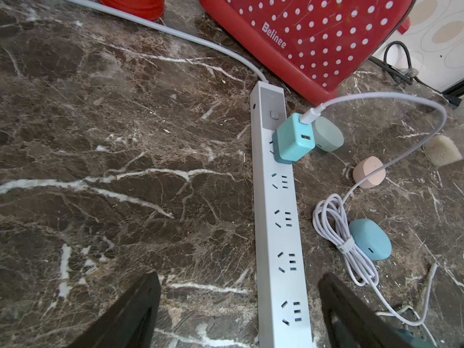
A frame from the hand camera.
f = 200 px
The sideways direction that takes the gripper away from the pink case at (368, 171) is left.
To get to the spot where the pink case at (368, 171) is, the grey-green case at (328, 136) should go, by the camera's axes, 6.9 cm to the right, 5.2 cm down and 0.7 cm forward.
